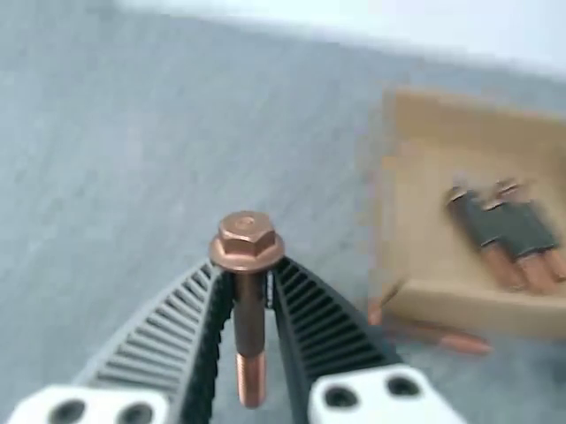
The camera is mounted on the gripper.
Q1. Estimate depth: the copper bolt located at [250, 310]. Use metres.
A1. 0.115m

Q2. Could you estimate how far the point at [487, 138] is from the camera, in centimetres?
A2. 30.0cm

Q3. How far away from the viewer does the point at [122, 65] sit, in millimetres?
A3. 341mm

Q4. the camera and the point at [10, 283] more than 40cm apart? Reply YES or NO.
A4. NO

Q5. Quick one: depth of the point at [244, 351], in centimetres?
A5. 12.2cm

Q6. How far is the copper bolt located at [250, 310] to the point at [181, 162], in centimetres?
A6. 18.3cm

